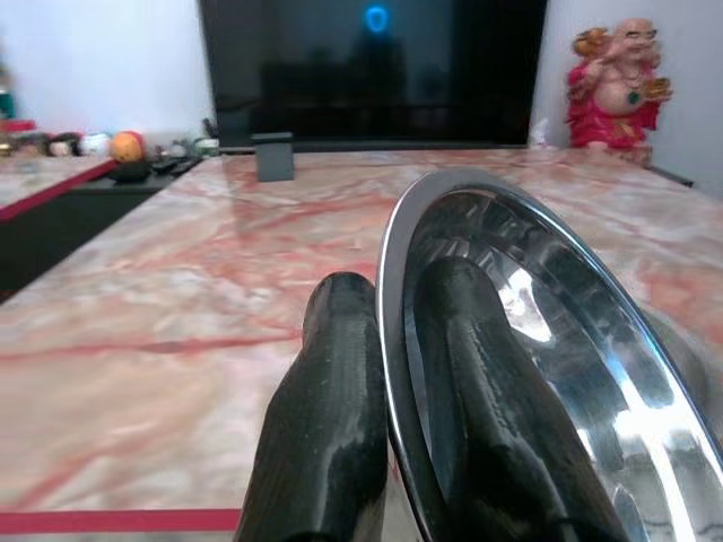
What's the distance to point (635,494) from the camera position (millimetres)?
It's about 157 mm away.
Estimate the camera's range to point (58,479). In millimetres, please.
256 mm.
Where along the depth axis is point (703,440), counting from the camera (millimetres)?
The camera is 155 mm from point (703,440).
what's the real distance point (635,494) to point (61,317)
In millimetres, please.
That's roughly 447 mm.
